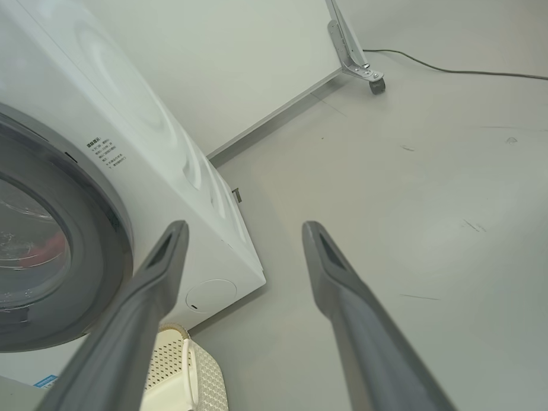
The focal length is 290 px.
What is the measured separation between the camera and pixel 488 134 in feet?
2.39

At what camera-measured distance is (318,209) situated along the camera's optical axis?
0.81 metres

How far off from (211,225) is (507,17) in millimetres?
1228

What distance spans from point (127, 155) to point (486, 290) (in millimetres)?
583

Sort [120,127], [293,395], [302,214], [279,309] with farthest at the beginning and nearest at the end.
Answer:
[302,214] → [279,309] → [293,395] → [120,127]

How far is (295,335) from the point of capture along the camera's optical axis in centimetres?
57.0

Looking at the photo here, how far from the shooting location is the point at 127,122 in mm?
392

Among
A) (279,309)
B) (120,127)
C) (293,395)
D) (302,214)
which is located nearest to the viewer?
(120,127)

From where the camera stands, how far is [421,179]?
28.59 inches

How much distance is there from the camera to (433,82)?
97.1 centimetres

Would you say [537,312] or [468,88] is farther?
[468,88]

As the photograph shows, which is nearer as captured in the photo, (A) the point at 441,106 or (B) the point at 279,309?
(B) the point at 279,309

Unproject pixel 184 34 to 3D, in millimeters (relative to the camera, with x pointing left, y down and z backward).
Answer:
(247, -475, -775)

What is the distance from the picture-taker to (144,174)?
15.83 inches

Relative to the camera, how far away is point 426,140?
0.81m

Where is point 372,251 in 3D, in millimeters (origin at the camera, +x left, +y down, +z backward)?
(-199, 94, -642)

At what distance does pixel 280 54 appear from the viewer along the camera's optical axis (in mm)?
865

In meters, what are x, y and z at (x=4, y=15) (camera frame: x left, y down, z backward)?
(0.282, -0.201, -0.258)

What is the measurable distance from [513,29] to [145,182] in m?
1.21

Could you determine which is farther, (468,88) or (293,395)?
(468,88)

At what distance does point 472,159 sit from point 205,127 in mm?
726

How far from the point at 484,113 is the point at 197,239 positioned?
0.77 m

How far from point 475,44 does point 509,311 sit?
36.04 inches
